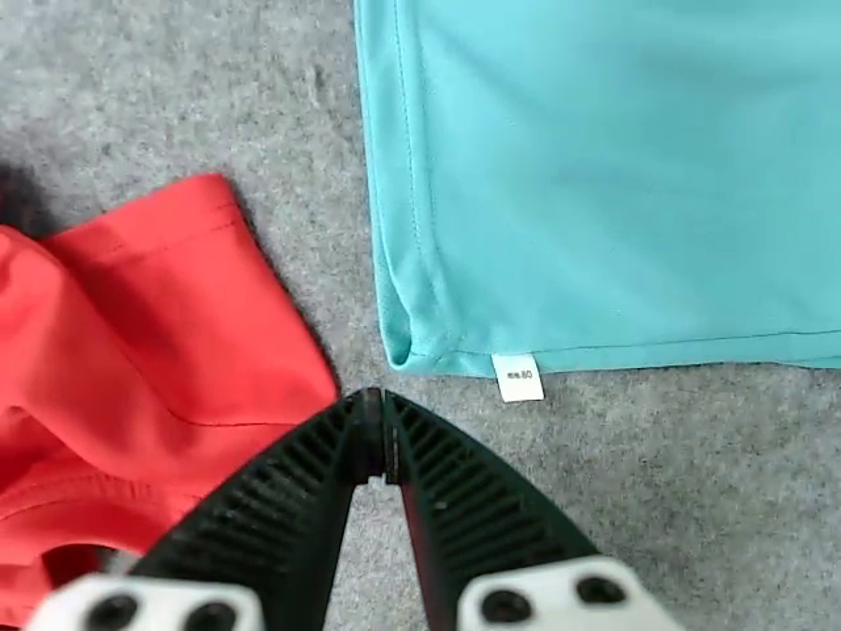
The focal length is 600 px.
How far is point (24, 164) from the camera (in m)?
0.21
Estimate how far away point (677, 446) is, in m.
0.22
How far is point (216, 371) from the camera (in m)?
0.21
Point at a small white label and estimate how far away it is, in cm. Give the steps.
Location: (522, 376)
Endpoints: (513, 356), (524, 400)
Size in the image = √((524 - 513)² + (400 - 356)²) = 45 px
True size ≈ 1.7 cm
Distance from the camera = focal length × true size / size in the image = 600 × 1.7 / 45 = 22.7 cm
